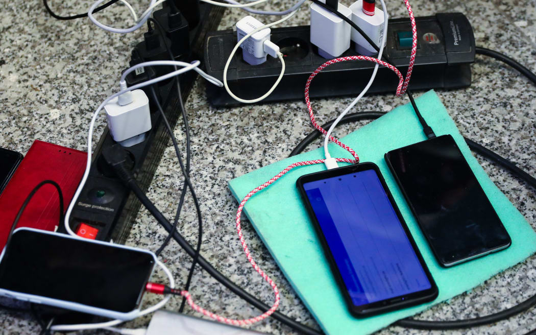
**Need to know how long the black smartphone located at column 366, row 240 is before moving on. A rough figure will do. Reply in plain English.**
Roughly 15 cm at its longest.

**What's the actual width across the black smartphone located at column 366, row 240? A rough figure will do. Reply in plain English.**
I'd put it at 8 cm.

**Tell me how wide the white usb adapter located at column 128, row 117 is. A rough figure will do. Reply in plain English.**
Probably around 5 cm.

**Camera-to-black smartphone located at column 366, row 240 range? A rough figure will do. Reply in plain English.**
82 cm or so.

